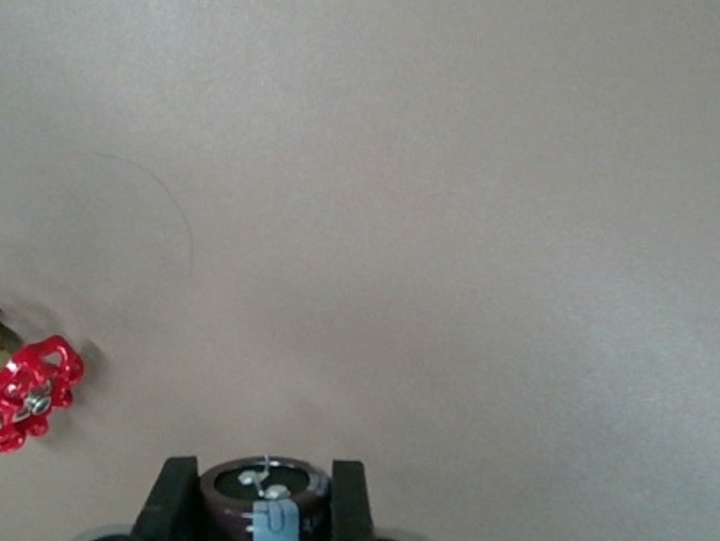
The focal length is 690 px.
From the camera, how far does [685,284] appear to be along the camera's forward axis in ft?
0.973

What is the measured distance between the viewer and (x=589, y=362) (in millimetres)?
300

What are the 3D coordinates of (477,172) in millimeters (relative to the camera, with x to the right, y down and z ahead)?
(48, -40, 288)

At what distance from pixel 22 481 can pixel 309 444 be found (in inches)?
5.21

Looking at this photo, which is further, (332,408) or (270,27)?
(332,408)

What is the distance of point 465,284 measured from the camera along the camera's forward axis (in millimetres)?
294

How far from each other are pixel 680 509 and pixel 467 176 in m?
0.173

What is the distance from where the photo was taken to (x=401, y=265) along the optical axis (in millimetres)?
292

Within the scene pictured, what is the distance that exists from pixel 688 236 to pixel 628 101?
2.41 inches

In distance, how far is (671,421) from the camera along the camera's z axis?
304 millimetres

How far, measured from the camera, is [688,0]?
0.281 meters

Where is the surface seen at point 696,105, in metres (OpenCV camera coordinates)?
(0.135, -0.067, 0.287)

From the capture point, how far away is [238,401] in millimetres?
298

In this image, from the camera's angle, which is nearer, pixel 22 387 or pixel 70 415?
pixel 22 387

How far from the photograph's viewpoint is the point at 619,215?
0.292 meters

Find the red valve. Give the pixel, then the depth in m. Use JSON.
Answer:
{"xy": [18, 389], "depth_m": 0.250}

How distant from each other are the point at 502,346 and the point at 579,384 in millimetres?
37
